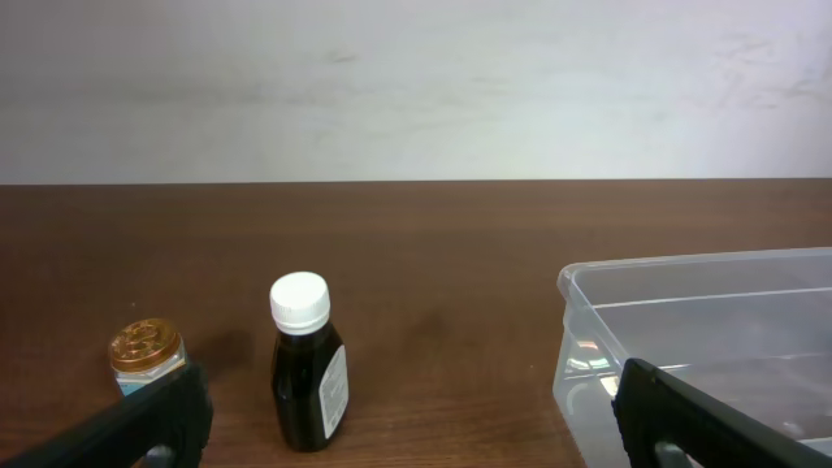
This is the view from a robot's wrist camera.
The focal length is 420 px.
### Before I do anything, I need to know how wide the white cap is.
a. 28 mm
b. 15 mm
a. 28 mm

### How far off is the small gold-lidded jar from whoever took this picture?
a. 470 mm
b. 255 mm
b. 255 mm

